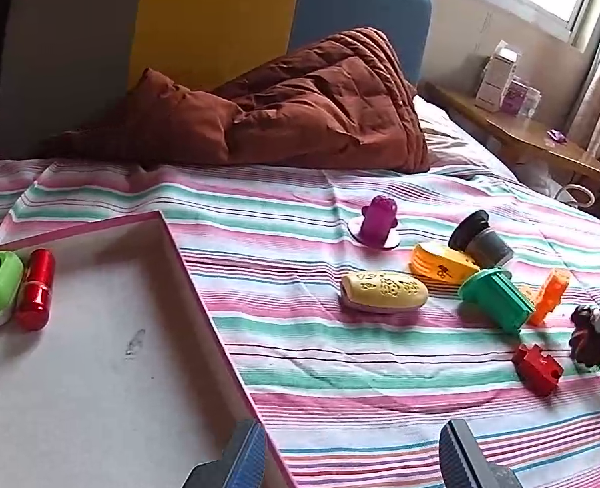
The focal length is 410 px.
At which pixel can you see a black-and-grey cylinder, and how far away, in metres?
(481,239), 0.393 metres

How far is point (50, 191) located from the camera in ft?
1.272

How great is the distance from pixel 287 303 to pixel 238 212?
13.3cm

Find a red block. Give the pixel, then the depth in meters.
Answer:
(539, 367), 0.278 meters

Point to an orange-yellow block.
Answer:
(441, 266)

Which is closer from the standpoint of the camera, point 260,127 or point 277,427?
point 277,427

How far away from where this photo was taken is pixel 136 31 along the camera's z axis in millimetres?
830

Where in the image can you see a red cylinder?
(35, 289)

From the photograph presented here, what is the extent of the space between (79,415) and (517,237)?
530 mm

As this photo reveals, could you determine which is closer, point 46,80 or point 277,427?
point 277,427

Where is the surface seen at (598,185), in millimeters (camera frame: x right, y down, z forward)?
(980, -246, 1105)

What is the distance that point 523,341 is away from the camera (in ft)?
1.069

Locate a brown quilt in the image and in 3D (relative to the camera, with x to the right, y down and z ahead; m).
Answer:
[321, 106], at (0.026, -0.189, 0.538)

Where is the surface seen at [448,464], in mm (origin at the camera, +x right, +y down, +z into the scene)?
(40, 59, 94)

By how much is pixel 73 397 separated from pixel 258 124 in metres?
0.370

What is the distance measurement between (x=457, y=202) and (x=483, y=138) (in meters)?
0.647

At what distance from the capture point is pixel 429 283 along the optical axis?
14.68 inches

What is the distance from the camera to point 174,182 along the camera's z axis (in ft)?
1.372

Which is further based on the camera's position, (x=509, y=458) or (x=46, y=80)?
(x=46, y=80)

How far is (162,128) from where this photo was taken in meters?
0.435

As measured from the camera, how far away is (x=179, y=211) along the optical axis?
378 mm

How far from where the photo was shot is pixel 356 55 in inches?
25.98
